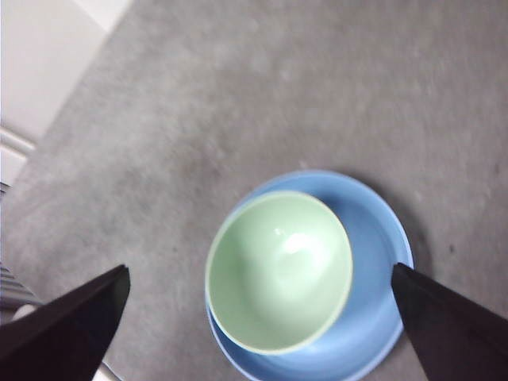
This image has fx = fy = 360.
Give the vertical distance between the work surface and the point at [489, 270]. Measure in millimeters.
Relative to the work surface, the height of the point at [489, 270] is 0 millimeters.
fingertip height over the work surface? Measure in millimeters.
The tool tip's height over the work surface is 220 millimeters.
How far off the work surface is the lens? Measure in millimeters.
The lens's height over the work surface is 329 millimeters.
